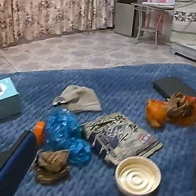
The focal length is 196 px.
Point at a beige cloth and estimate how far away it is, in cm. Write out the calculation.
Location: (79, 99)
Opposite edges: (54, 99), (98, 99)
Size in pixels = 98 − 54 = 44 px
Real size ≈ 9.1 cm
Depth = focal length × real size ÷ size in pixels = 196 × 9.1 ÷ 44 = 40.5 cm
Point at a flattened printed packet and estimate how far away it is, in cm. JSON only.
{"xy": [122, 139], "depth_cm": 30.8}
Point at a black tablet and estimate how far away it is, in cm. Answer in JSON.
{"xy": [169, 85], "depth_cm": 47.2}
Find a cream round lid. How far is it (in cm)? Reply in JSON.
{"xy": [138, 176], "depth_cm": 24.7}
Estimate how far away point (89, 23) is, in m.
2.939
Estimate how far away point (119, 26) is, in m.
3.038
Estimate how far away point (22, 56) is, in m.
1.945
